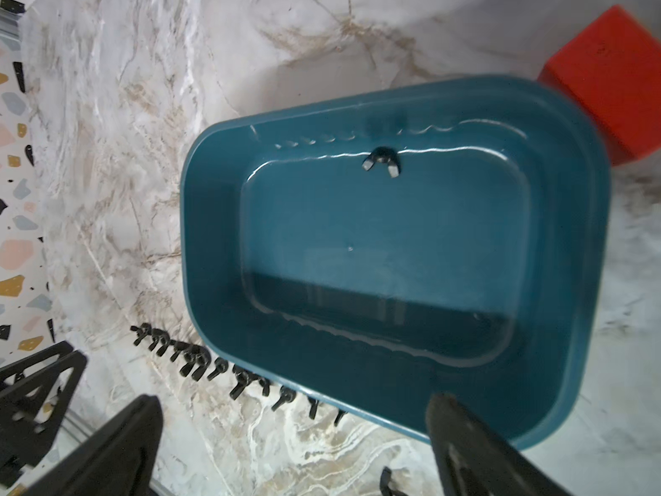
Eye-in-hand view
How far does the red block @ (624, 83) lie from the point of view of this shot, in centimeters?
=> Estimated at 14 cm.
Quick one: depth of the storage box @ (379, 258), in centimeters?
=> 22 cm.
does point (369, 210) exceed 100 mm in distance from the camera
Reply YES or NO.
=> YES.
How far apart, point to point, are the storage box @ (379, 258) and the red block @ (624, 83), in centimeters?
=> Roughly 14 cm.
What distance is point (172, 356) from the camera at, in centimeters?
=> It's roughly 33 cm from the lens.
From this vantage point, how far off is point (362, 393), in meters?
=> 0.18 m or so.
